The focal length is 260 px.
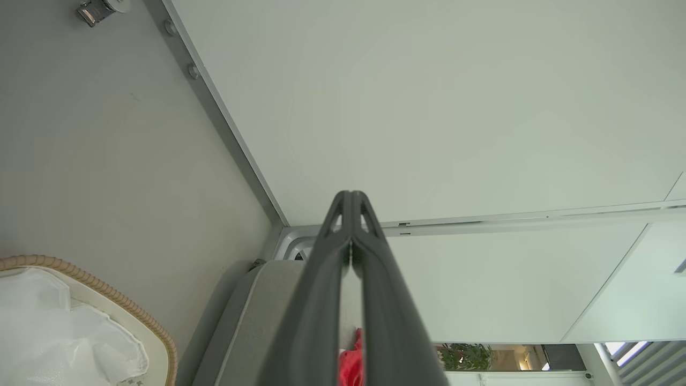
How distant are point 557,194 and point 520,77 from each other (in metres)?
0.416

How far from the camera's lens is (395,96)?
2.100 ft

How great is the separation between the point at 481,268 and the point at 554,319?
0.587 metres

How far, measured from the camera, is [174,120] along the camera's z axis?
0.640 meters

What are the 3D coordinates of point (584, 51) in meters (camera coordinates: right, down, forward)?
(0.516, -0.331, 0.524)

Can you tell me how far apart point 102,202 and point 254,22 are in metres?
0.480

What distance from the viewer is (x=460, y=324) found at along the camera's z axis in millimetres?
1342

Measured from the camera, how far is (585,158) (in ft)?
2.259

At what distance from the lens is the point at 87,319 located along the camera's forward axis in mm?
327

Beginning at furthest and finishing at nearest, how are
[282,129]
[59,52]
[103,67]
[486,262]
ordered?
1. [486,262]
2. [282,129]
3. [103,67]
4. [59,52]

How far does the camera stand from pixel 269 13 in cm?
54.8

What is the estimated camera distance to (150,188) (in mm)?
560

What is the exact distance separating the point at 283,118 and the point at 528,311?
135.8 cm

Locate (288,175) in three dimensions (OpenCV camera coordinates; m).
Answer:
(-0.176, -0.097, 0.838)

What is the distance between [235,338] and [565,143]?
3.179 ft

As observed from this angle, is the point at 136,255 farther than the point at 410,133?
No

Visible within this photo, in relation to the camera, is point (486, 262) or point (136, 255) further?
point (486, 262)

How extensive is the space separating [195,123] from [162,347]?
55.8 centimetres

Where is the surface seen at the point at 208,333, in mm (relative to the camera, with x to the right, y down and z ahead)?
(-355, 334, 673)

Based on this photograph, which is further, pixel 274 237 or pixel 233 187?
pixel 274 237

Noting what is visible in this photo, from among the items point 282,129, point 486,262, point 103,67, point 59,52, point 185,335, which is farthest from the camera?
point 486,262

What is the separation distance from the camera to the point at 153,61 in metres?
0.594

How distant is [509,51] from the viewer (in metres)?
0.546
